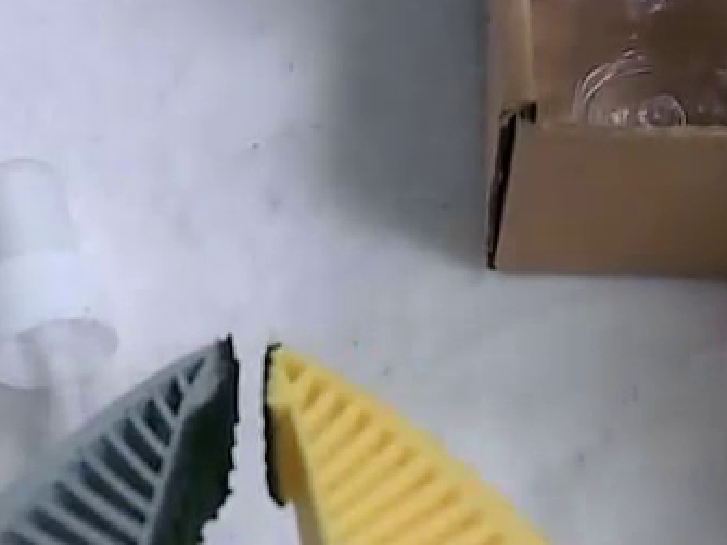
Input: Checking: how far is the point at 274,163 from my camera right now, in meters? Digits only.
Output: 0.198
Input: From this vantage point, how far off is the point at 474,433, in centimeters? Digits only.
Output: 17.0
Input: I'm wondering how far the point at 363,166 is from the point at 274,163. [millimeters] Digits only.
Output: 18
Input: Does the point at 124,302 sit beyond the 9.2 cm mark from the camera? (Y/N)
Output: Y
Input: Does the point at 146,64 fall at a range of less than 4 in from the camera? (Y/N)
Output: N
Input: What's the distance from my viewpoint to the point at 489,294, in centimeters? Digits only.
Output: 18.2
